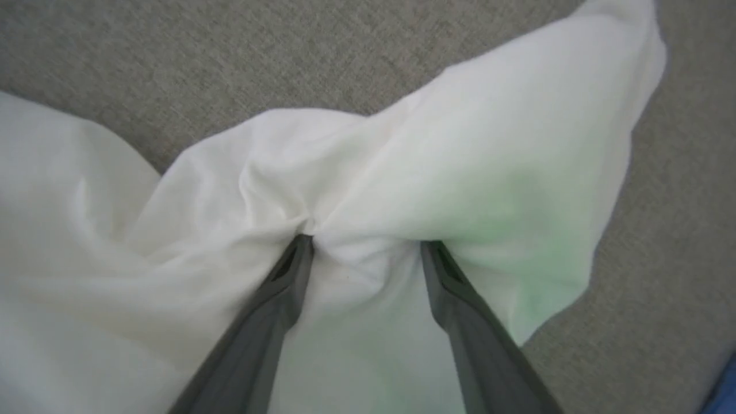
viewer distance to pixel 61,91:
8.5 centimeters
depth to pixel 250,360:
6.8 centimeters
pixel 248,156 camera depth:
9.4 centimeters
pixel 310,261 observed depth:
10.2 centimeters
